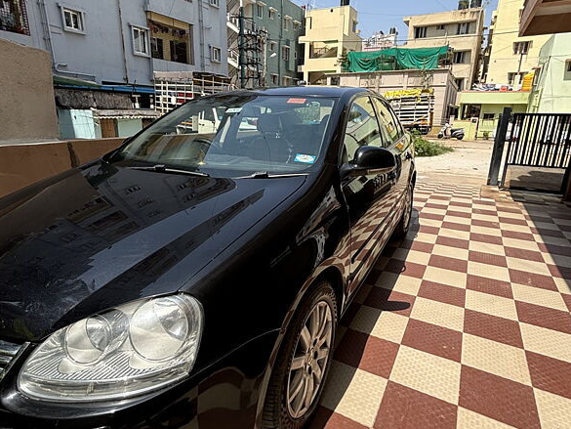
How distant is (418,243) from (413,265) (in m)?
0.58

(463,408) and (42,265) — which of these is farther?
(463,408)

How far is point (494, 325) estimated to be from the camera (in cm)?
233

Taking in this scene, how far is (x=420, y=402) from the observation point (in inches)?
67.1

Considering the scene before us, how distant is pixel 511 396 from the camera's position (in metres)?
1.75

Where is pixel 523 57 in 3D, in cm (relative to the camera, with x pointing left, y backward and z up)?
(-1964, -2900, 1299)

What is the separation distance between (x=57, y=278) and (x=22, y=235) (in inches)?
15.1

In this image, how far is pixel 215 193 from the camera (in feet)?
4.95

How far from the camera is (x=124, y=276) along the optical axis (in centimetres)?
100

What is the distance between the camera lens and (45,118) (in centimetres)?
454

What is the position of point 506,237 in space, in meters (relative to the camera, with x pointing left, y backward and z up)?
(-2.44, -3.91, -0.26)

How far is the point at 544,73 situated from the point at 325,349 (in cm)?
2452

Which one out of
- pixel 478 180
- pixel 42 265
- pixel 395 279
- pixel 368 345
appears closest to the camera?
pixel 42 265

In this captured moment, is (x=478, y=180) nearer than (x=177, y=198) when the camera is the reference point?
No

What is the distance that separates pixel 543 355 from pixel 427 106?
938 inches

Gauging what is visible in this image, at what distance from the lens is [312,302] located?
1.41 metres

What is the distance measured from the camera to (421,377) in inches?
73.2

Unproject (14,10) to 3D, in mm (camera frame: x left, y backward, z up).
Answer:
(9240, -11555, 6947)

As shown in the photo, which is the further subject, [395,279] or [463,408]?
[395,279]

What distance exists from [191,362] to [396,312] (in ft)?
6.17

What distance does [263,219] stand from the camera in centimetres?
126

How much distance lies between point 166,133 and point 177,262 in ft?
5.11

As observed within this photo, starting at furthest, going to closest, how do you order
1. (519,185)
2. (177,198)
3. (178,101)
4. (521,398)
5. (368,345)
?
(178,101), (519,185), (368,345), (521,398), (177,198)
